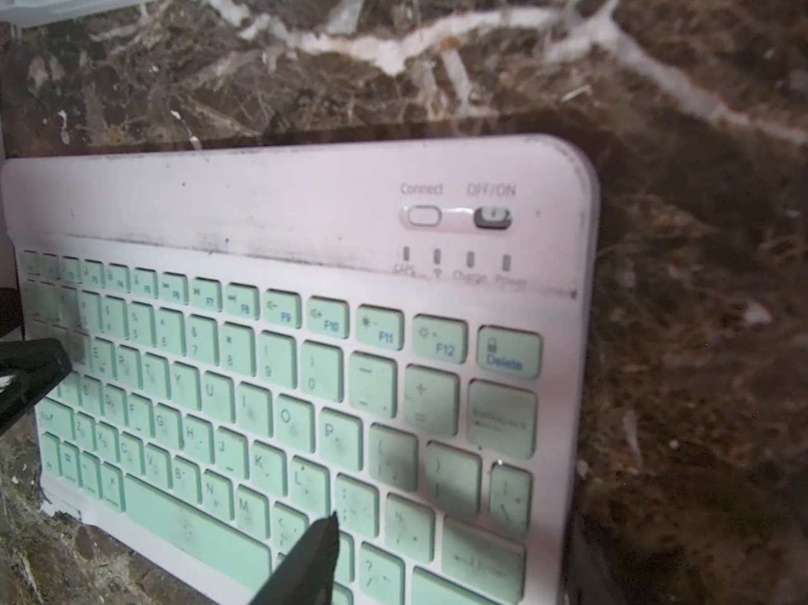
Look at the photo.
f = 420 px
Determine whether the mint-green keypad at (x=372, y=373) is within 0.7 in of the end-effector fingertips. Write 1 for yes and 0 for no.
0

